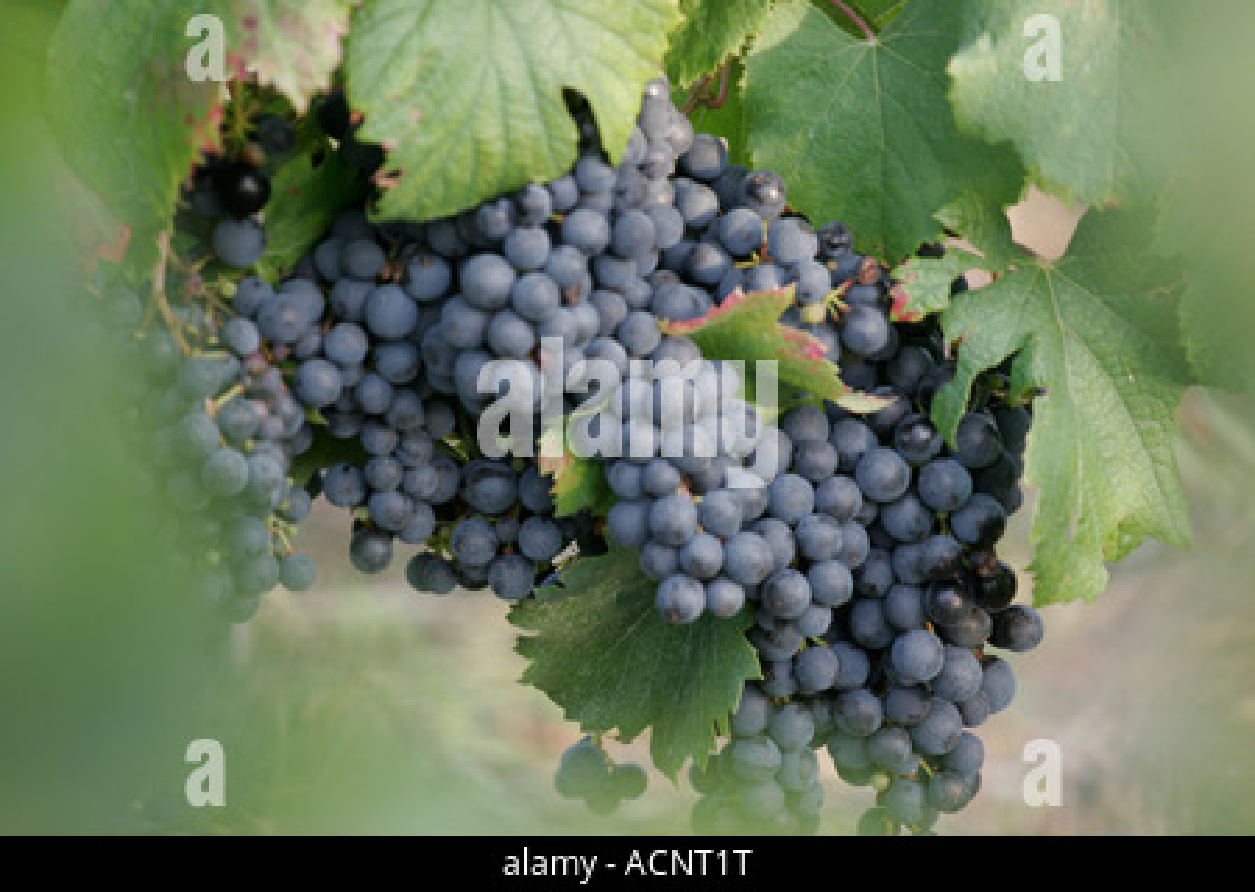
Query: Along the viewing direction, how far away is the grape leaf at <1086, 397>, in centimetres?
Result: 57.3 centimetres
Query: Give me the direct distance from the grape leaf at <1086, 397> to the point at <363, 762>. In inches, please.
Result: 10.5 inches
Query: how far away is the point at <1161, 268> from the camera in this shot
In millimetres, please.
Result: 580 millimetres
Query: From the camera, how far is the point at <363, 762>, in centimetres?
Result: 37.2 centimetres
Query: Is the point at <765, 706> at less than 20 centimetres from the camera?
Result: no
